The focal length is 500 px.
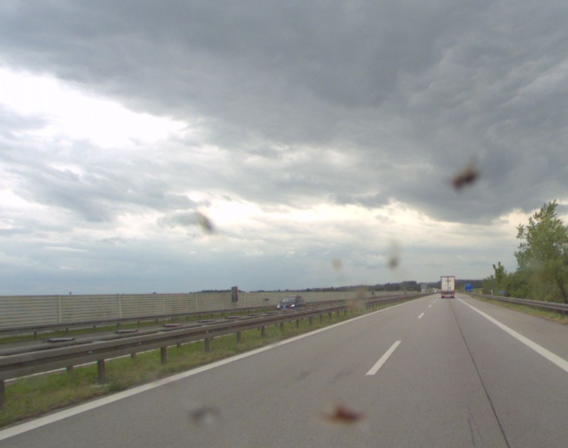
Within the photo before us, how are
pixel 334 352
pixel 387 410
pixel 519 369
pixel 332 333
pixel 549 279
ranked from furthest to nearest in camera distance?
pixel 549 279
pixel 332 333
pixel 334 352
pixel 519 369
pixel 387 410

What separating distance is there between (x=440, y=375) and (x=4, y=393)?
6.80 meters

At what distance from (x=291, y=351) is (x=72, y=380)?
464 centimetres

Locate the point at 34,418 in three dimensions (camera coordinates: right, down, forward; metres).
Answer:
(-2.99, 2.46, 7.28)

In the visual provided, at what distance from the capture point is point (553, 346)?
11.2 m

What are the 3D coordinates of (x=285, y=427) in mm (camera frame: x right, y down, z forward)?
(27, 2230, 5657)

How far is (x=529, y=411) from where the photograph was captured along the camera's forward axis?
17.4 feet

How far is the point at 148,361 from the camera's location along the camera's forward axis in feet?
40.4

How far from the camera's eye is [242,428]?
5.73 meters

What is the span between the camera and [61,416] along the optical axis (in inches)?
281

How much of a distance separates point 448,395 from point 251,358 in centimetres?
619

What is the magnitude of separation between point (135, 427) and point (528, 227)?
151 feet

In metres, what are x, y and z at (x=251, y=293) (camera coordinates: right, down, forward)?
(-2.99, 7.41, 56.58)

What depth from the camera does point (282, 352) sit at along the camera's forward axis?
12828 mm

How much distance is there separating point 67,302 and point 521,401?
29814 mm

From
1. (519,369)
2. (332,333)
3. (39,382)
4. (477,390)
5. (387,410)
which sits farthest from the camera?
(332,333)

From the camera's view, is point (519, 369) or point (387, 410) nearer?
point (387, 410)

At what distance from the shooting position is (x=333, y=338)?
52.4ft

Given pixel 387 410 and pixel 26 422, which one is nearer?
pixel 387 410

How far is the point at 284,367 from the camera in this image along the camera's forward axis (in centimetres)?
1022

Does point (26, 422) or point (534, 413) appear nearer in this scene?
point (534, 413)

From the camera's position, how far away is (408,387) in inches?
289

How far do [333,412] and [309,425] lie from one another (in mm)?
621
